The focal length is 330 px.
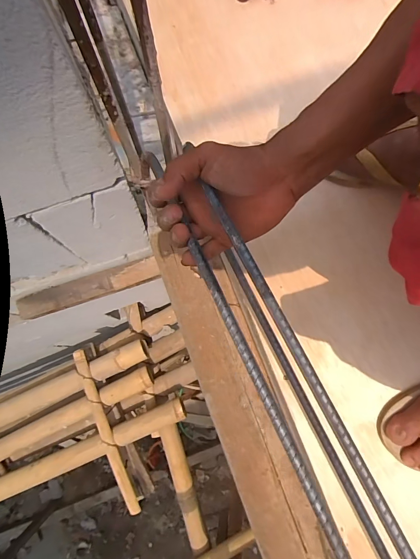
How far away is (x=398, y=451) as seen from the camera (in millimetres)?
376

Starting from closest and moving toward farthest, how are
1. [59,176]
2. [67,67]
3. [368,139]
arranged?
[67,67] < [368,139] < [59,176]

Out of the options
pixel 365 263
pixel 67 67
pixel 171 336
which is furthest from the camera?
pixel 171 336

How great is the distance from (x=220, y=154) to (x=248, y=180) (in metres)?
0.030

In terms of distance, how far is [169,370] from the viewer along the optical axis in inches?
39.63

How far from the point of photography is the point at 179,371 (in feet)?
3.305

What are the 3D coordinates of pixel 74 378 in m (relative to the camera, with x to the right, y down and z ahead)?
(-0.364, 0.265, 0.874)

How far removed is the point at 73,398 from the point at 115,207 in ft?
2.416

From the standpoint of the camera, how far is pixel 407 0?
241 mm

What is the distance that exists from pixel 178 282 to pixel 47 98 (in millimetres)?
303

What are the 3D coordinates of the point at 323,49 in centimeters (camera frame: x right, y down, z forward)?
(17.6, -35.5, 50.4)

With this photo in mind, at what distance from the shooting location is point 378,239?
1.431 ft

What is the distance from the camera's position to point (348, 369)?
40.7 centimetres

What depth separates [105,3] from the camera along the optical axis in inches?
22.15

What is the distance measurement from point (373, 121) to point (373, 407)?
0.327 m

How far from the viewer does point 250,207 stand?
27.0 cm

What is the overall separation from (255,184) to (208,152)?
0.044 metres

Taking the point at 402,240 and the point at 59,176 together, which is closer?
the point at 402,240

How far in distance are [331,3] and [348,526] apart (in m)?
0.744

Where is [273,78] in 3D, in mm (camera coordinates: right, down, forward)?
(95, -303, 491)

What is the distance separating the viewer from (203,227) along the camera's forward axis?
0.303 metres

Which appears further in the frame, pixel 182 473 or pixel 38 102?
pixel 182 473

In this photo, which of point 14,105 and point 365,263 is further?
point 365,263
